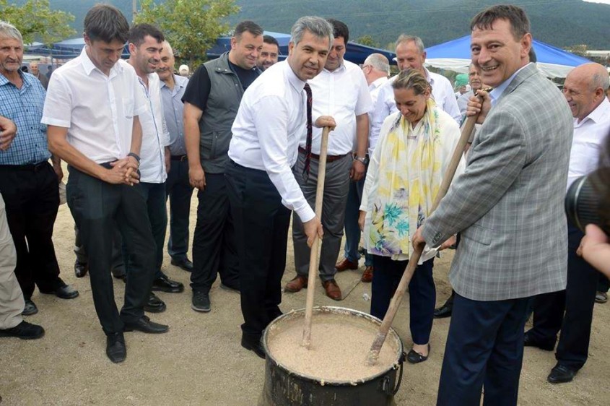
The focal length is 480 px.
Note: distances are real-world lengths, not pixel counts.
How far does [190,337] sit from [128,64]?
6.65ft

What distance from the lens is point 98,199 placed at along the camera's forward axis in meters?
3.03

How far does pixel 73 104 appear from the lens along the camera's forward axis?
2.91m

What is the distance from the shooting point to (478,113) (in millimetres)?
2613

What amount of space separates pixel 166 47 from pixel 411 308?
300 centimetres

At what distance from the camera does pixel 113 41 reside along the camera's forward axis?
2.86m

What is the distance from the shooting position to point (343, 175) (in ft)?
13.6

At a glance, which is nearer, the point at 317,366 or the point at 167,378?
the point at 317,366

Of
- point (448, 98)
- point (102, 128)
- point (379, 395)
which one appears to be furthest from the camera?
point (448, 98)

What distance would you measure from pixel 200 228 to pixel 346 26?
2170mm

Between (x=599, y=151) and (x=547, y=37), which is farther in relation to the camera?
(x=547, y=37)

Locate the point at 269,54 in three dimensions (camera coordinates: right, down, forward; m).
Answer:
(-0.37, -1.56, 5.05)

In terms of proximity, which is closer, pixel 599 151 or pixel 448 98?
pixel 599 151

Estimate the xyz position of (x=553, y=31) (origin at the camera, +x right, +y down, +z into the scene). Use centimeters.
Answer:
(2964, -2047, 5725)

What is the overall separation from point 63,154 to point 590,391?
11.9 ft

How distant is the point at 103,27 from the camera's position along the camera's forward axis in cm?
279

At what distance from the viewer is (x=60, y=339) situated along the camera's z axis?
3.43m

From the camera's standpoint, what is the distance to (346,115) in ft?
13.4

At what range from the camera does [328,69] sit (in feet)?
13.3

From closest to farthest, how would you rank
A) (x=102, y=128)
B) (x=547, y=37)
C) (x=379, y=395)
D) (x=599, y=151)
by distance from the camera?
(x=599, y=151)
(x=379, y=395)
(x=102, y=128)
(x=547, y=37)

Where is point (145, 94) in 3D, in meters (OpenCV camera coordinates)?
(-1.24, -0.84, 3.73)

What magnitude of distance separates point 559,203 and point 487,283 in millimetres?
480

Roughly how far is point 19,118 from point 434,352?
136 inches
